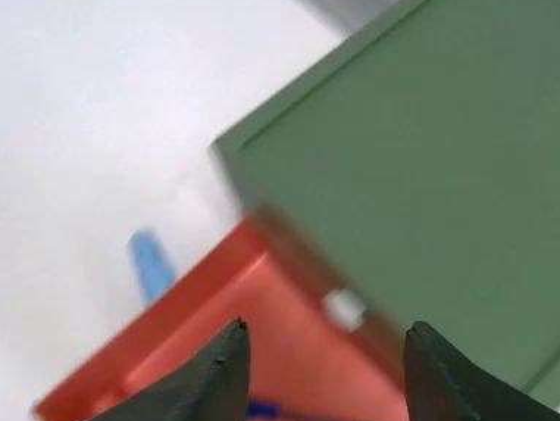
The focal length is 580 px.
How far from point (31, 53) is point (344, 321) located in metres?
0.480

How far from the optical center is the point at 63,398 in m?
0.344

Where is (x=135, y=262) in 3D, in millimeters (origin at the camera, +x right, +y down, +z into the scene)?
(-116, 43, 482)

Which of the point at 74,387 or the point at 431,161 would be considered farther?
the point at 74,387

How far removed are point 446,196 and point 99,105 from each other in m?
0.407

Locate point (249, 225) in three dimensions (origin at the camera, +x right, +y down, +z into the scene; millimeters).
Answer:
(-18, 10, 352)

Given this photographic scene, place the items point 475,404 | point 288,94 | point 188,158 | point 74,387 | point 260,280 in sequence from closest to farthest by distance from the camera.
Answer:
point 475,404 → point 288,94 → point 74,387 → point 260,280 → point 188,158

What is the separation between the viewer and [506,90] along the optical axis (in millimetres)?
272

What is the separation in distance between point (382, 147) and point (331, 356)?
159mm

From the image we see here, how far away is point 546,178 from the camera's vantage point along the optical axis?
0.820ft

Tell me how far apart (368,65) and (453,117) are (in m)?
0.050

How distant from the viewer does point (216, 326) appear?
38.7cm

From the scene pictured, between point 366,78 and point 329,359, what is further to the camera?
point 329,359

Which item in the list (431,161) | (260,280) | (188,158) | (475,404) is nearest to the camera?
(475,404)

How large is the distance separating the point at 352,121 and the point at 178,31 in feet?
1.230

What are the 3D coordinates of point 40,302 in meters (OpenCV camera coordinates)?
(-0.193, 0.075, 0.485)

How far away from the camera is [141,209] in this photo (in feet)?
1.684

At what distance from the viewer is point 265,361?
14.69 inches

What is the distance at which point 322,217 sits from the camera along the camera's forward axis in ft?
0.832

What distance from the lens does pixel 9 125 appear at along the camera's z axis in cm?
56.6

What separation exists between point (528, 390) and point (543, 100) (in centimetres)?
13.8

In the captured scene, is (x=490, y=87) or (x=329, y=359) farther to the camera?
(x=329, y=359)

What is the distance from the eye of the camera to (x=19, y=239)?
513mm
